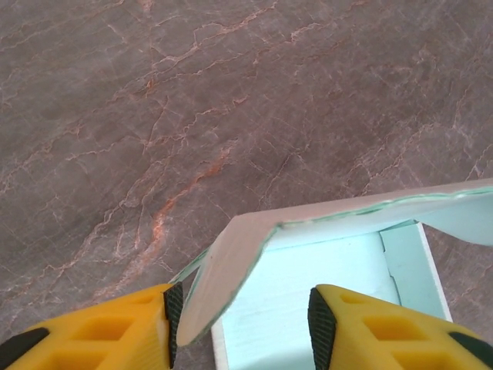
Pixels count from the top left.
1. How far apart are the jaw tips and the paper box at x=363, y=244?
A: 18 centimeters B: 12 centimeters
A
